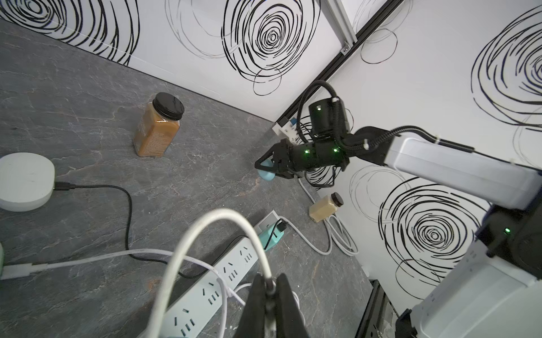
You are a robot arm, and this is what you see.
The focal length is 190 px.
[request] closer to camera: point (483, 166) or point (421, 277)?
[A] point (421, 277) [B] point (483, 166)
[reply] B
[request] From the camera, how far is point (445, 52)?
[A] 109.4 cm [B] 59.0 cm [C] 31.8 cm [D] 202.9 cm
[reply] B
[request] Find the distance between point (429, 94) and the camera.
[A] 109.4 cm [B] 61.1 cm
[reply] B
[request] What depth does the camera see point (408, 134) at?
[A] 53.5 cm [B] 12.3 cm [C] 32.8 cm [D] 20.1 cm
[reply] C
[request] Tell me the distance from the viewpoint to point (471, 99).
[A] 9.3 cm [B] 30.6 cm [C] 55.4 cm [D] 16.9 cm
[reply] C
[request] I'm checking: point (299, 189) further than 50 cm from the camera?
[A] Yes [B] No
[reply] A
